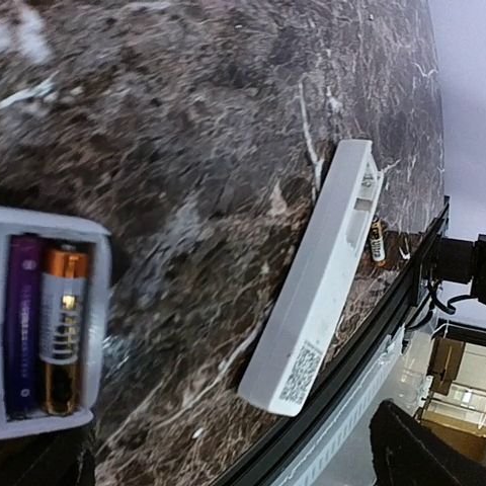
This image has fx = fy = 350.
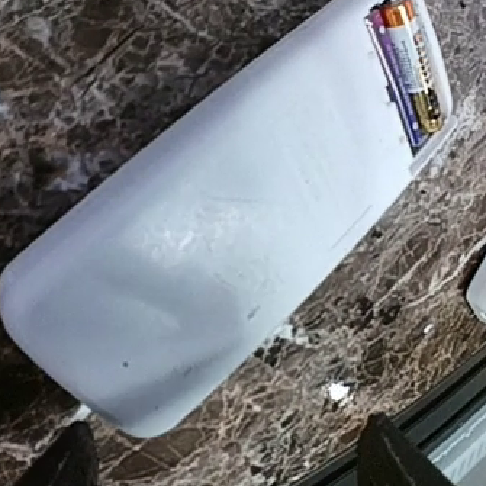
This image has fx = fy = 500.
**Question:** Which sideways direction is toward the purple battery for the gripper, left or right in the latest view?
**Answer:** Right.

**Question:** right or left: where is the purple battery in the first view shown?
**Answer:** Left.

